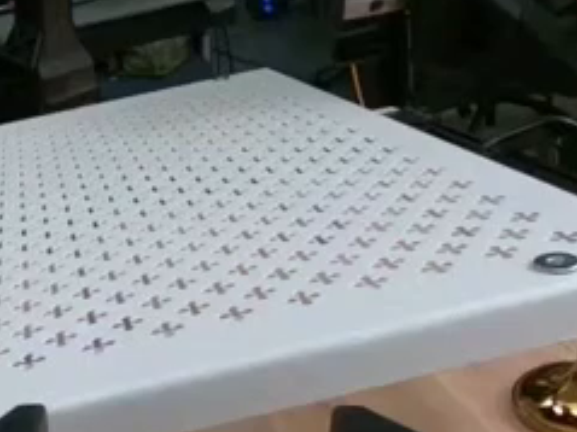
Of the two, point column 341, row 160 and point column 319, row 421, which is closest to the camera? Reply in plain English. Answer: Looking at point column 341, row 160 and point column 319, row 421, the camera sits closer to point column 341, row 160.
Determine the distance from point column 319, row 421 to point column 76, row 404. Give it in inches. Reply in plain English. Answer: Point column 319, row 421 and point column 76, row 404 sit about 10.6 inches from each other.
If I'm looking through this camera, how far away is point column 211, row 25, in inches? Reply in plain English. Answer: Point column 211, row 25 lies at roughly 45.9 inches from the camera.
